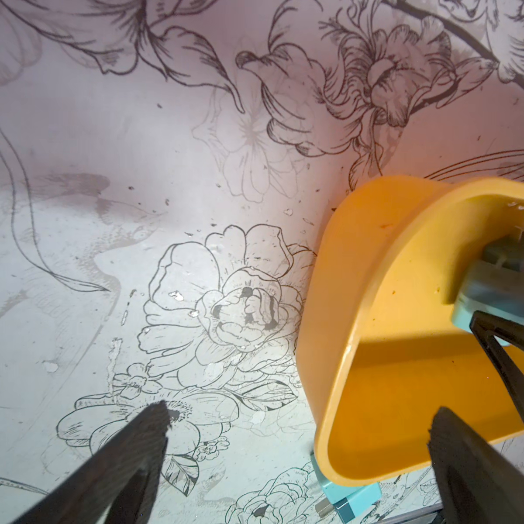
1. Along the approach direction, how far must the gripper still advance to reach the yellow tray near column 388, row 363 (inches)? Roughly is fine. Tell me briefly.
Close to 4 inches.
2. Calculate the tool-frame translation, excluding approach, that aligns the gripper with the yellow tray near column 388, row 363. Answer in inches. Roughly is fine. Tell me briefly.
You'd move 3 inches right and 3 inches down.
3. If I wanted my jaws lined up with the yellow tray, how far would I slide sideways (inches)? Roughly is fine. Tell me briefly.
Approximately 3 inches right.
